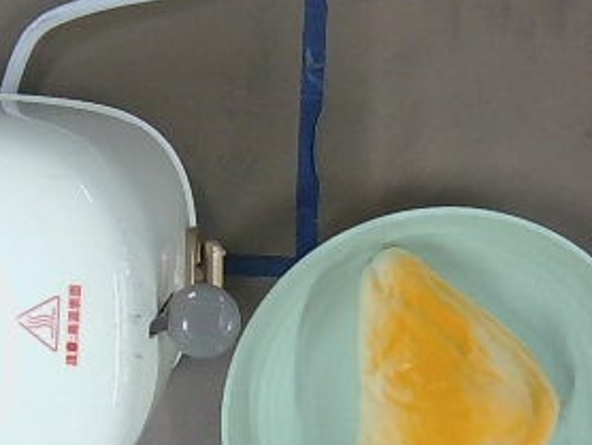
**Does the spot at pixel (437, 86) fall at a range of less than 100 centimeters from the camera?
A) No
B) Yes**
B) Yes

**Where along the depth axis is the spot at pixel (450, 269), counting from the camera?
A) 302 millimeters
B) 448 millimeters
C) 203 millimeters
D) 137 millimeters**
B) 448 millimeters

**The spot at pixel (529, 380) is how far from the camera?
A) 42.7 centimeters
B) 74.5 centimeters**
A) 42.7 centimeters

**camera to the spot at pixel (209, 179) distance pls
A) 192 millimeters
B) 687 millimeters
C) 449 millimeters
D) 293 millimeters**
C) 449 millimeters

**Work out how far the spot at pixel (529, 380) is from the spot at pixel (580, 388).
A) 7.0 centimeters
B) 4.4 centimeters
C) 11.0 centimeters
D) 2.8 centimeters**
B) 4.4 centimeters

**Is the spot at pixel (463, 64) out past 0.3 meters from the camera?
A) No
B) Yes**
B) Yes

